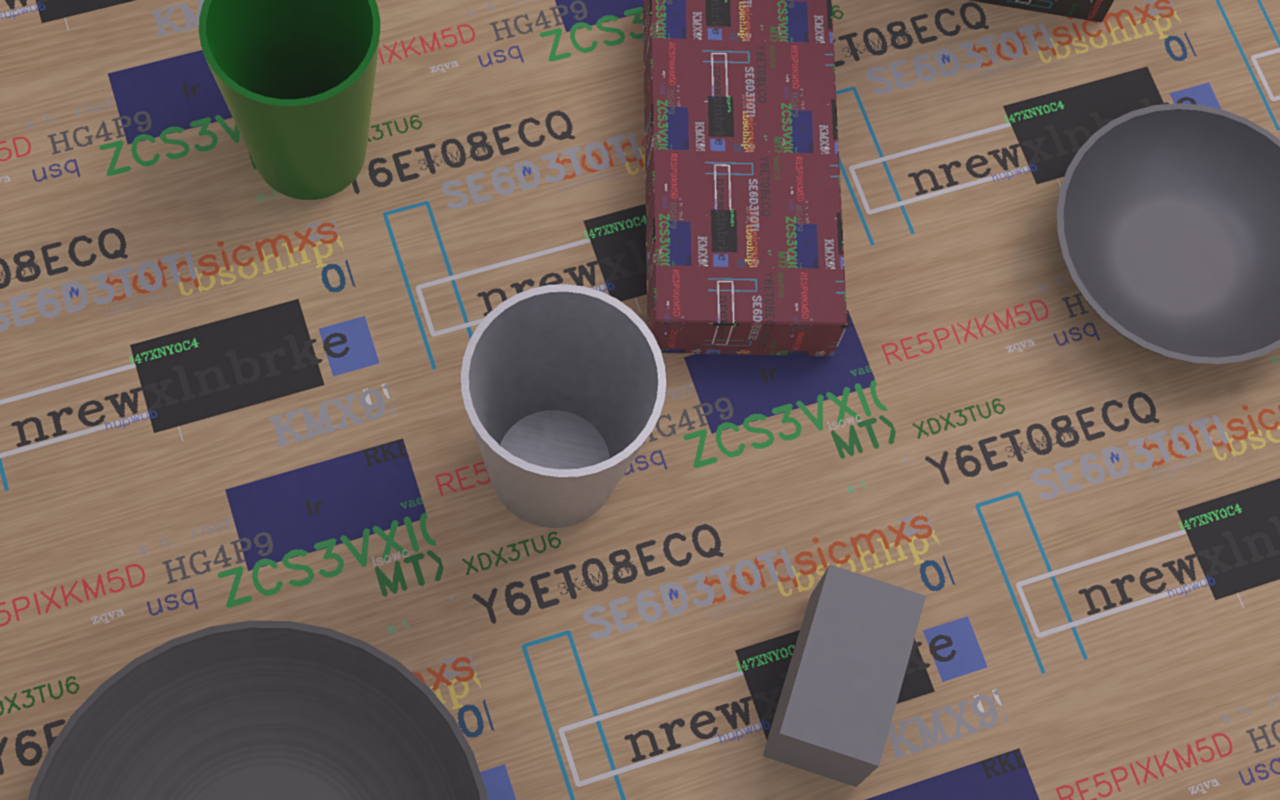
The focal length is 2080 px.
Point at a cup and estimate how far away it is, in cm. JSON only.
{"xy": [561, 399], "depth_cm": 91.8}
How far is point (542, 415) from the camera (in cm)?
92.7
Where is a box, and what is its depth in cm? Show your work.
Location: (742, 178)
Opposite edges: (645, 179), (839, 176)
Size in pixels = sqrt((839 - 645)^2 + (179 - 176)^2) = 194 px
True size ≈ 8.8 cm
Depth = focal length * true size / size in pixels = 2080 * 8.8 / 194 = 94.4 cm
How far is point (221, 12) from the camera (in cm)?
87.5
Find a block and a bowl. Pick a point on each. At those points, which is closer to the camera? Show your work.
Block: pixel (845, 676), depth ≈ 84.8 cm
Bowl: pixel (1178, 231), depth ≈ 98.3 cm
Depths: 84.8 < 98.3
Answer: block
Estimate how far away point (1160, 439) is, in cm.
95.1
